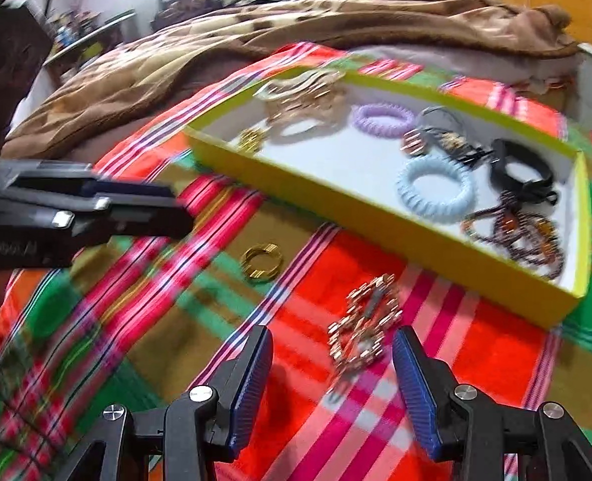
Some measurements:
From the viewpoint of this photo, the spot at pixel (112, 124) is 47.8 cm away.
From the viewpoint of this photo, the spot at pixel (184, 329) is 14.7 cm away.
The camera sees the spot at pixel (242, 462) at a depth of 10.0 cm.
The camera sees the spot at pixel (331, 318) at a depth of 14.0 cm.
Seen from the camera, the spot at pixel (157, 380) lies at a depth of 12.8 cm.
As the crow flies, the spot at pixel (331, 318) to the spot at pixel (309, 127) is 16.9 cm.
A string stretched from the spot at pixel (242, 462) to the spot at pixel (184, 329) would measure 7.3 cm.
